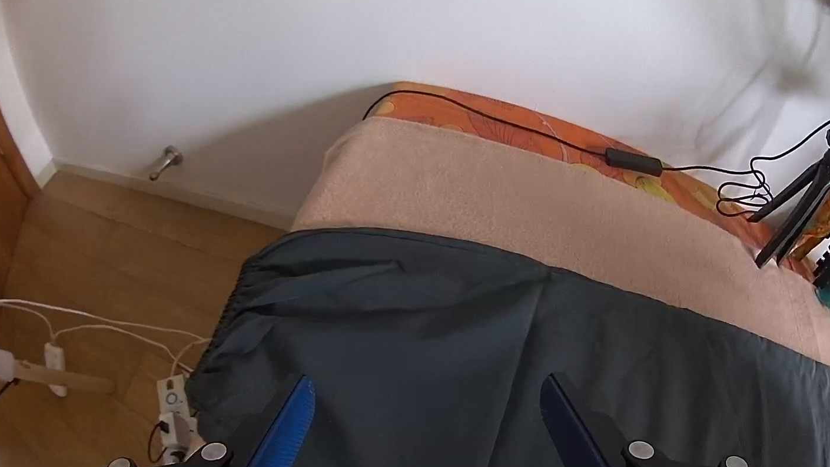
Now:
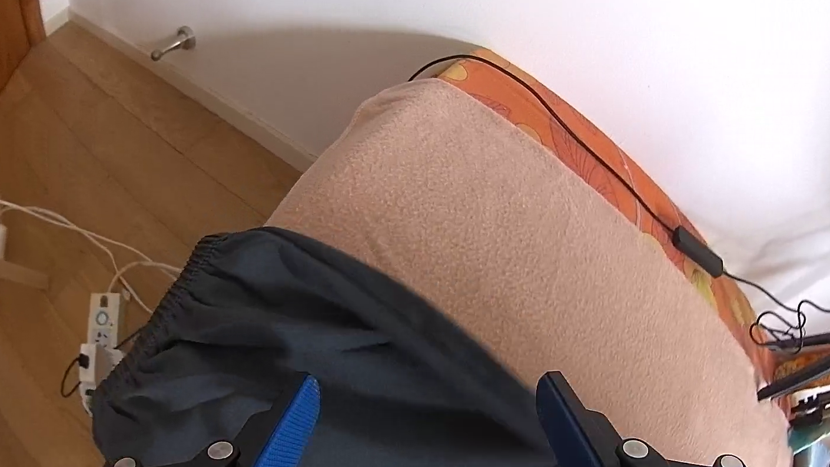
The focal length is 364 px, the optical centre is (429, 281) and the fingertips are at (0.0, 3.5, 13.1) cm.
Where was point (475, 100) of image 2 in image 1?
[403, 121]
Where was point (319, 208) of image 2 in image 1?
[315, 218]
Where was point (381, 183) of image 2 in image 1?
[350, 192]
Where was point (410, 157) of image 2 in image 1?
[365, 171]
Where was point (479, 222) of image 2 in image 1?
[424, 195]
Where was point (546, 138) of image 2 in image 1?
[466, 126]
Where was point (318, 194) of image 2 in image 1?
[311, 210]
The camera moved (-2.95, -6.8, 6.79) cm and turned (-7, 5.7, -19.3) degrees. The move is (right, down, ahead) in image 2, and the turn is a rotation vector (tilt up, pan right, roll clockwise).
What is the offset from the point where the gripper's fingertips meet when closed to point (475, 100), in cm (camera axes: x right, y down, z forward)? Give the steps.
Match in image 1: (403, 121)
Lens distortion: significant, but it mostly cancels in the depth
Without the rotation = (403, 121) rotated by (7, -5.7, 19.3) degrees = (430, 59)
Parallax in x = 430 - 475 = -45 px
Pixels from centre = 430 - 429 = 1 px
Depth = (focal length * move right - pixels from centre * move ahead) / parallax = (364 * (-2.95) - 1 * 6.79) / (-45) = (-1073.8 - 6.79) / (-45) = -1080.59 / (-45) = 24.0 cm
Right of the camera ~ 3.4 cm
Down from the camera ~ -13.2 cm
Offset = (right, down, depth) - fingertips = (3.4, -13.2, 24.0) - (0.0, 3.5, 13.1) = (3.4, -16.7, 10.9) cm
Would closing now pinch that exact spot? no
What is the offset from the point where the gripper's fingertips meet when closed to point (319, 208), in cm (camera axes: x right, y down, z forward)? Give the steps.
Match in image 1: (315, 218)
Lens distortion: small
Without the rotation = (315, 218) rotated by (7, -5.7, 19.3) degrees = (307, 125)
Parallax in y = 125 - 208 = -83 px
Pixels from centre = 125 - 281 = -156 px
Depth = (focal length * move down - pixels from centre * move ahead) / parallax = (364 * (-6.8) - (-156) * 6.79) / (-83) = (-2475.2 - (-1059.24)) / (-83) = -1415.96 / (-83) = 17.1 cm
Right of the camera ~ -5.4 cm
Down from the camera ~ -3.6 cm
Offset = (right, down, depth) - fingertips = (-5.4, -3.6, 17.1) - (0.0, 3.5, 13.1) = (-5.4, -7.1, 4.0) cm
Would closing now pinch that exact spot? no
